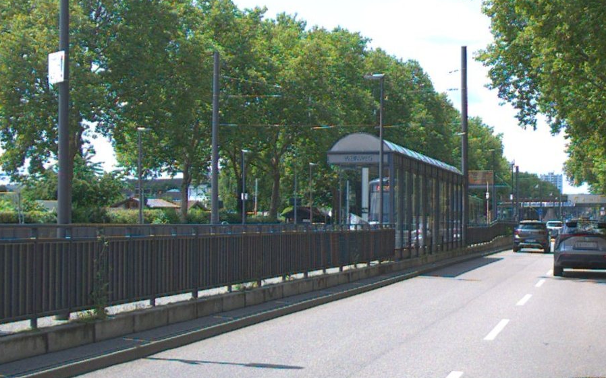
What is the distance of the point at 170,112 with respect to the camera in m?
68.9

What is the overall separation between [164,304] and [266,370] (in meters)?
3.46

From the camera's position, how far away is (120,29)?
63.4 m

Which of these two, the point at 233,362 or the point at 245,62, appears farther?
the point at 245,62

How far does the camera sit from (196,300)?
14.6 meters

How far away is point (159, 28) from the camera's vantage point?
64622 millimetres

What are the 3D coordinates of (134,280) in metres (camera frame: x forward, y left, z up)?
(12.75, 1.93, -1.01)

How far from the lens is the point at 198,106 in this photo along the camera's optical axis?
76.7 m

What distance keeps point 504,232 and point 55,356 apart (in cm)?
5460

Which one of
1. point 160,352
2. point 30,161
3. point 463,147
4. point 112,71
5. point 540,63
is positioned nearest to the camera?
point 160,352

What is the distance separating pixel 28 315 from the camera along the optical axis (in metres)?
10.5

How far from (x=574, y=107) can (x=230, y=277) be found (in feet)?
205

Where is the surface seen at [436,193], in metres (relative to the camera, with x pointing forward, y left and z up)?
(37.01, -4.54, -0.16)

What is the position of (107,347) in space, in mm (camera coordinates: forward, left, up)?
(11455, 2015, -1565)

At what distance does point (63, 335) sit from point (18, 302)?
2.31 feet

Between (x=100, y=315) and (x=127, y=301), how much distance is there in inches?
35.9

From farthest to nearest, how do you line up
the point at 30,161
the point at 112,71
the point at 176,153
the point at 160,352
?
the point at 176,153 → the point at 112,71 → the point at 30,161 → the point at 160,352

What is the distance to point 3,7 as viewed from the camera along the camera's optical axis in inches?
2309

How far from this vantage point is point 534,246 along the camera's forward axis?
173 ft

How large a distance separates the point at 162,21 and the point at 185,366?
54.5m

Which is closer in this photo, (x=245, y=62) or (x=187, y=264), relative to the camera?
(x=187, y=264)

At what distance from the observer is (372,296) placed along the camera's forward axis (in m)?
21.1

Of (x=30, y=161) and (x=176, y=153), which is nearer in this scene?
(x=30, y=161)
